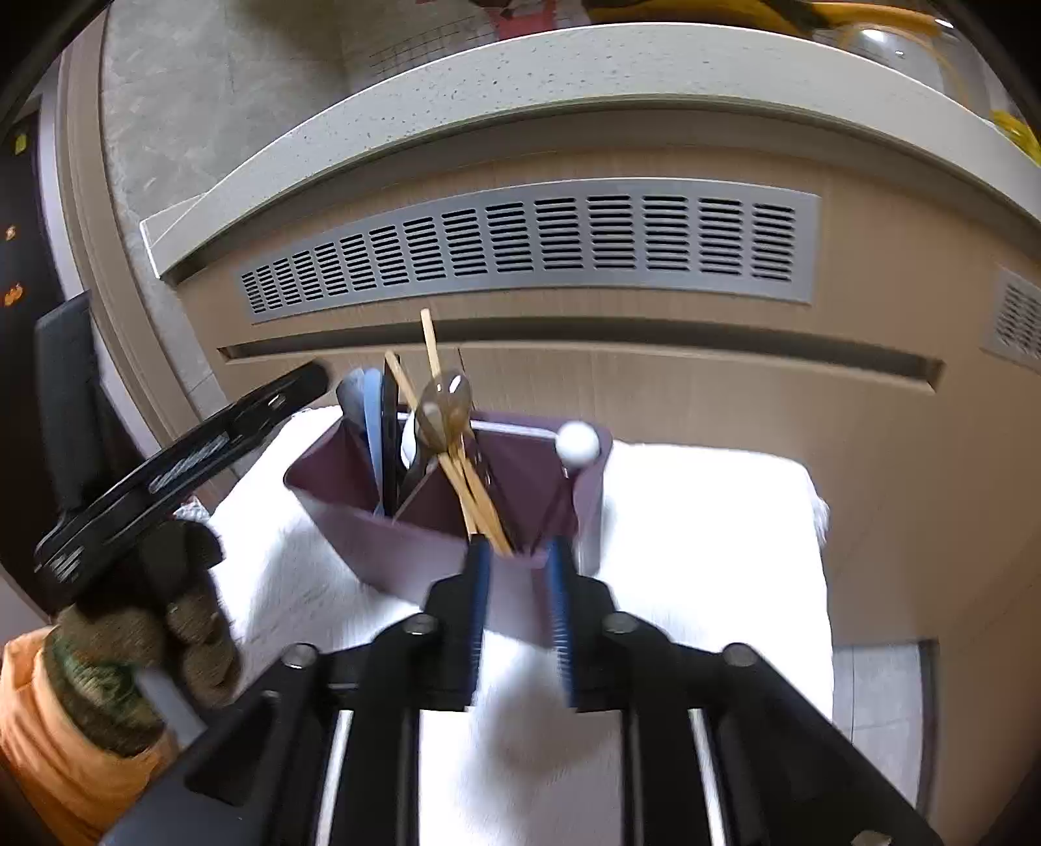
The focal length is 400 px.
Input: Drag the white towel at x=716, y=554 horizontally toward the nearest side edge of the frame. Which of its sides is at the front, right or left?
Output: right
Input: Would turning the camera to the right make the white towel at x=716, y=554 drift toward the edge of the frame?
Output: no
